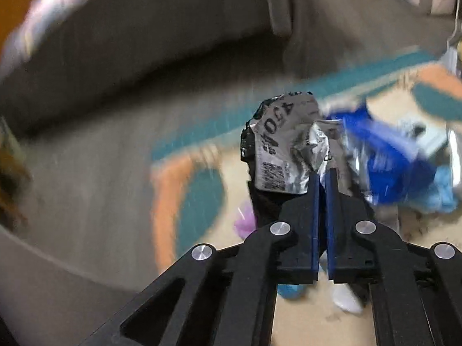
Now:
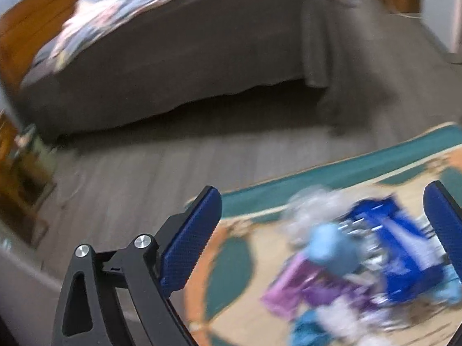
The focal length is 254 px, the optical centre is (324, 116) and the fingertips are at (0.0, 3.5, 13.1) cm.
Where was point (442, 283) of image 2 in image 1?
[432, 186]
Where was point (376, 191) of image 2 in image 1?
[348, 105]
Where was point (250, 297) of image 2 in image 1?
[222, 224]
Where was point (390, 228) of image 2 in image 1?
[367, 128]
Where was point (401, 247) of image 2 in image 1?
[383, 141]
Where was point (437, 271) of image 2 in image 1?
[425, 172]
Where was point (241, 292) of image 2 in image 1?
[212, 221]
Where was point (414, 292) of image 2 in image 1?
[403, 189]
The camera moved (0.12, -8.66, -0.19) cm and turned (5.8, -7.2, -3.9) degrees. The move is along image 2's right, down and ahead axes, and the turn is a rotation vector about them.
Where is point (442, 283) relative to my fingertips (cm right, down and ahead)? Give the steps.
In image 1: (432, 186)
Lens distortion: too large to triangulate
Depth by eye ≈ 22.8 cm
Right of the camera ≈ 14.0 cm
Down from the camera ≈ 19.9 cm
Offset = (right, down, depth) − fingertips = (14.0, 19.9, 22.8) − (0.0, 3.5, 13.1) = (14.0, 16.4, 9.7) cm
Is that point where the fingertips would close? no
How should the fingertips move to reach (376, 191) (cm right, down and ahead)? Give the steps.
In image 1: (348, 105)
Lens distortion: too large to triangulate
Depth by eye ≈ 36.3 cm
Right of the camera ≈ 7.8 cm
Down from the camera ≈ 11.3 cm
Offset = (right, down, depth) − fingertips = (7.8, 11.3, 36.3) − (0.0, 3.5, 13.1) = (7.8, 7.8, 23.2) cm
Is that point where the fingertips would close? no
